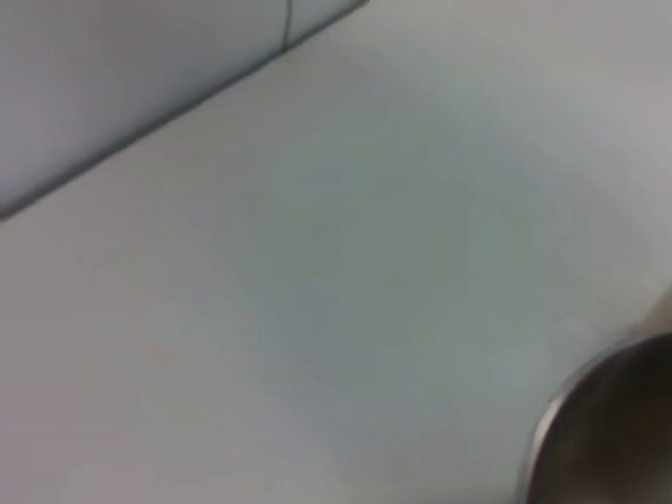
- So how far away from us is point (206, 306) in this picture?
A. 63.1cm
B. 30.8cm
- B
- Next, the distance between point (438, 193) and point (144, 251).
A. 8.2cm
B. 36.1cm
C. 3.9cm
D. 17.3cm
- D
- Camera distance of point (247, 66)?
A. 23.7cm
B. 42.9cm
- B
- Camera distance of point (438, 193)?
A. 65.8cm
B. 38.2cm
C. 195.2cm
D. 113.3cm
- B
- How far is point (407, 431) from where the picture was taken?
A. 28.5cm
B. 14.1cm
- A
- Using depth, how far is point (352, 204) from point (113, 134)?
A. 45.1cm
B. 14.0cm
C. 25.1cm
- B
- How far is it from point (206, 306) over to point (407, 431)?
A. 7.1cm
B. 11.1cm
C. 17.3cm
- B
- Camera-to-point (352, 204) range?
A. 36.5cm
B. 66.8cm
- A
